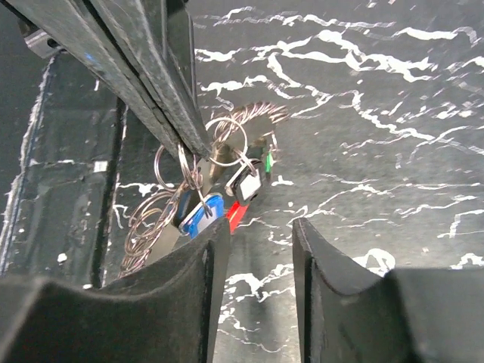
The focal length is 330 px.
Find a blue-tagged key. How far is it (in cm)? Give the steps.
Location: (190, 226)
Edges: (187, 233), (222, 198)
Size in pixels = sqrt((222 - 187)**2 + (233 - 198)**2) = 49 px
Actual size ~ 2.3 cm
Depth = focal length * actual size / size in pixels = 330 * 2.3 / 49 = 15.5 cm
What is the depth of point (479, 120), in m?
0.30
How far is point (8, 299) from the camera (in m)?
0.03
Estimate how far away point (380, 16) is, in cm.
33.3
